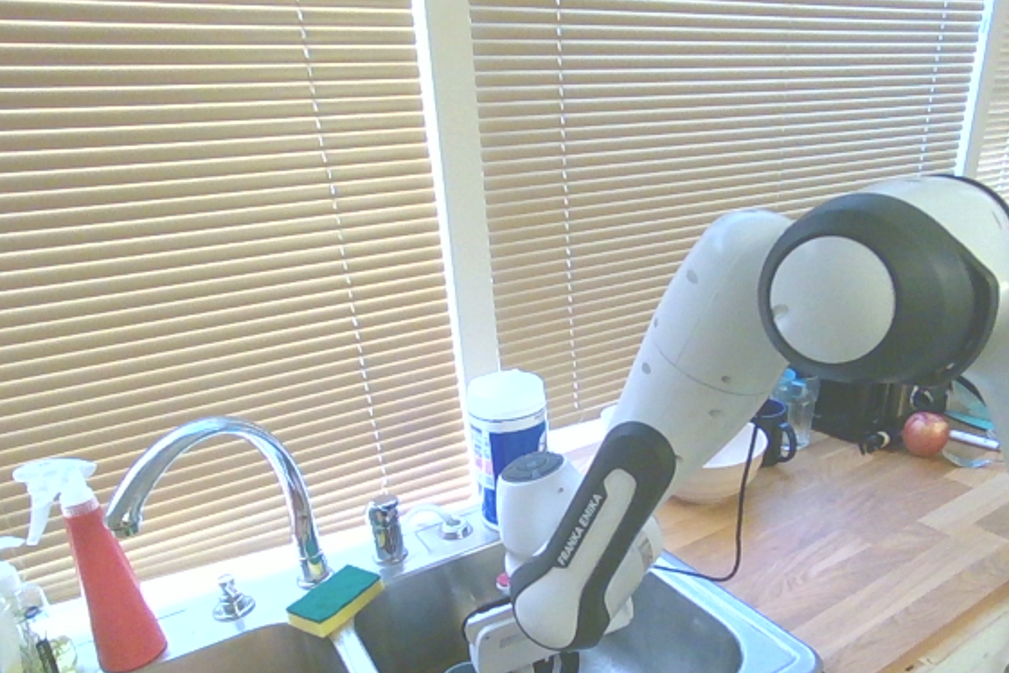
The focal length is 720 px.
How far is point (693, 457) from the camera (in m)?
0.56
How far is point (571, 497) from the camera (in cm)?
71.5
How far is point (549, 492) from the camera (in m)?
0.72
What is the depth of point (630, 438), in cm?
55.0
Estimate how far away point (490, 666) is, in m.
0.81
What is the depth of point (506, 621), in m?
0.79
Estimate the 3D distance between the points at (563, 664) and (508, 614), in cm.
11.6
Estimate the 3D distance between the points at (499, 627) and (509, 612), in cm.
2.1
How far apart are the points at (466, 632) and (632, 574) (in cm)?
22.5
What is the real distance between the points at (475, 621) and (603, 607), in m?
0.22
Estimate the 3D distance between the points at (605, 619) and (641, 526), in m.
0.11
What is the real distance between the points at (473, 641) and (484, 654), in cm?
2.2
